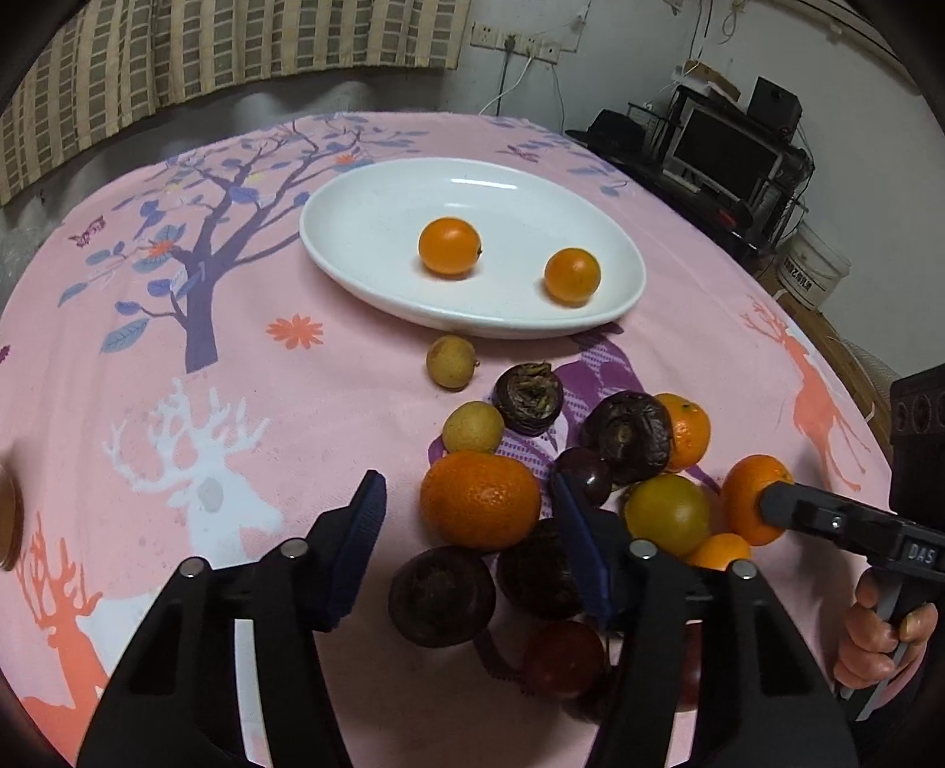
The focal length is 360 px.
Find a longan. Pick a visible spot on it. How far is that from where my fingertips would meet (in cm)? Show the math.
Where the fingertips would meet: pixel (466, 483), depth ≈ 13.1 cm
Longan: pixel (450, 368), depth ≈ 17.0 cm
Forward = object depth − fingertip depth = 17.0 − 13.1 = 3.9 cm
Right of the fingertips ≈ -0.7 cm
Down from the fingertips ≈ -4.4 cm
Distance = √(forward² + right² + down²) = √(3.9² + (-0.7)² + (-4.4)²) = 5.9 cm
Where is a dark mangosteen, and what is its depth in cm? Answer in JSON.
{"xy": [441, 594], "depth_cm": 10.4}
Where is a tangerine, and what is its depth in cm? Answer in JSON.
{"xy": [480, 498], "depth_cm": 11.4}
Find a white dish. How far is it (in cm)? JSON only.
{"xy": [365, 195], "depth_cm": 27.1}
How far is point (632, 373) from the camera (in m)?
0.212
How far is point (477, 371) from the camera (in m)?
0.191
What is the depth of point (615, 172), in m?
0.448
